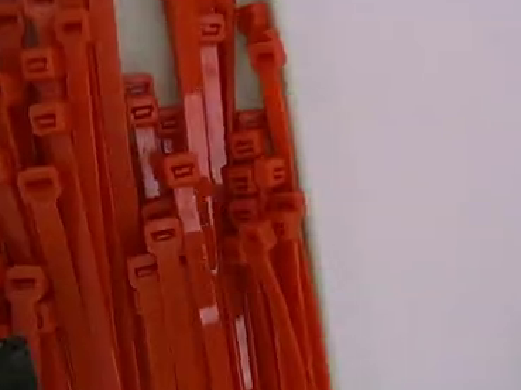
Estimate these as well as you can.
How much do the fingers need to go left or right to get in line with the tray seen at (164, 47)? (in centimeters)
left: 4.0
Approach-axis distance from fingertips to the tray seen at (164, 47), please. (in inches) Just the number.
3.5
